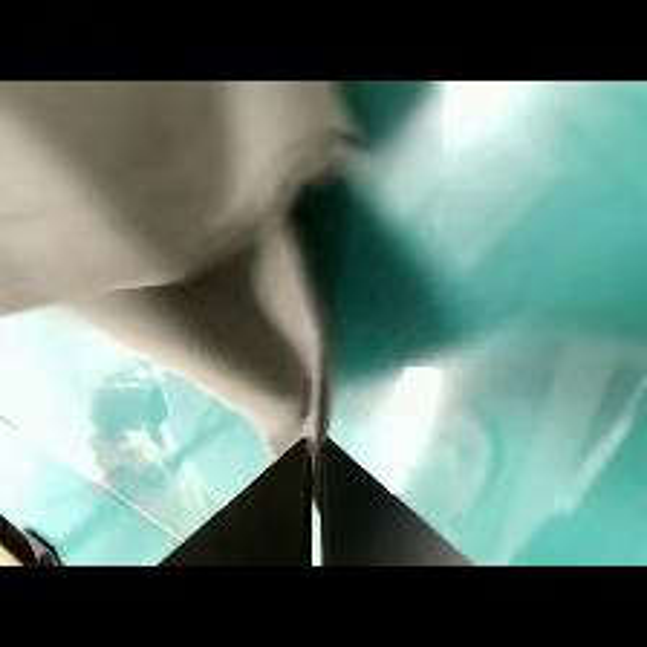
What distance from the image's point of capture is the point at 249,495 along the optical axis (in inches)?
5.10

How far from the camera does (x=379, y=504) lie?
0.12m

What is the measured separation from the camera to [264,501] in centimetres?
12.6

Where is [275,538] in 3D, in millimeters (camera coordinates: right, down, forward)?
(-1, 31, 113)

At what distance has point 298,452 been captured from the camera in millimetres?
155

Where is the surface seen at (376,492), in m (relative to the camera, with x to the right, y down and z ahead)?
(0.019, 0.026, 0.130)

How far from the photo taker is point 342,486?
5.24 inches

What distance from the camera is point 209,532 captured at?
4.49 inches

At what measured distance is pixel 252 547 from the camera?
0.11 metres

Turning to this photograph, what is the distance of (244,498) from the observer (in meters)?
0.13

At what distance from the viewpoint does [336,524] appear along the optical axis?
0.12 meters
